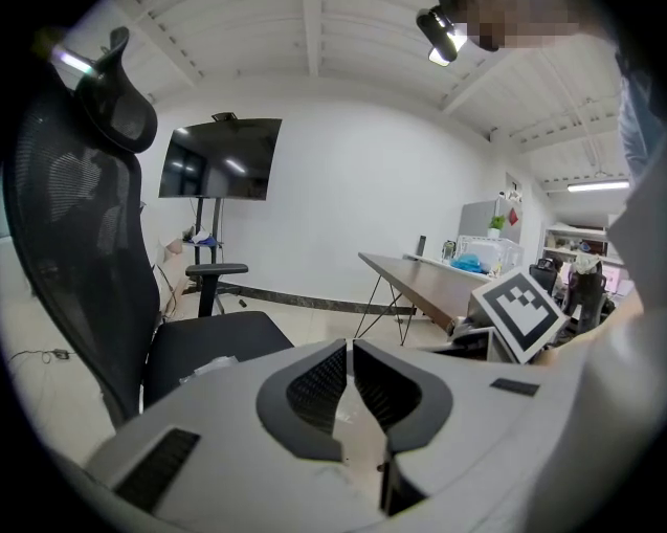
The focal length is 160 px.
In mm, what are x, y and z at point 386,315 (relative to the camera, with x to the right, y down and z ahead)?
(582, 547, 1641)

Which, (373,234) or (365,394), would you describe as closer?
(365,394)

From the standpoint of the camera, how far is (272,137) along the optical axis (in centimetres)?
96.1

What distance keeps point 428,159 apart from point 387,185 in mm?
615

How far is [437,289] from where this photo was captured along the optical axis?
1.237 feet

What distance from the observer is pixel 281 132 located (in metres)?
1.26

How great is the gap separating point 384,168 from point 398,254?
2.962 ft

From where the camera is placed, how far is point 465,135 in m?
1.25

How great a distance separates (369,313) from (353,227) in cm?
92.5

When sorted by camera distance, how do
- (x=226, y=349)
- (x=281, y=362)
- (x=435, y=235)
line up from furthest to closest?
(x=435, y=235)
(x=226, y=349)
(x=281, y=362)

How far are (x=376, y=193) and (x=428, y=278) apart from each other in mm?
1192

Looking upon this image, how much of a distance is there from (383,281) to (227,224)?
172.7 centimetres

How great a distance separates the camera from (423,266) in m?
0.84

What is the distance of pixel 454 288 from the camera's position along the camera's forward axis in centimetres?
41.1

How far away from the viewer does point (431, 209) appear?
146.0 cm

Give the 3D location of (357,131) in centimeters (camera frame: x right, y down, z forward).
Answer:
(22.1, -136.1, 127.7)

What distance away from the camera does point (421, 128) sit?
1255mm

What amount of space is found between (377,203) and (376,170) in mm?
343

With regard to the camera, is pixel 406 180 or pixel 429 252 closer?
pixel 406 180

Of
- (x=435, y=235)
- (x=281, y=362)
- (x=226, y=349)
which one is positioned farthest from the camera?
(x=435, y=235)

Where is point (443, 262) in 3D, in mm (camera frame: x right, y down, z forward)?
(817, -27, 1024)

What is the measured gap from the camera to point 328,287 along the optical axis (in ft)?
5.27

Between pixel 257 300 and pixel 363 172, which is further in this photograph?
pixel 257 300
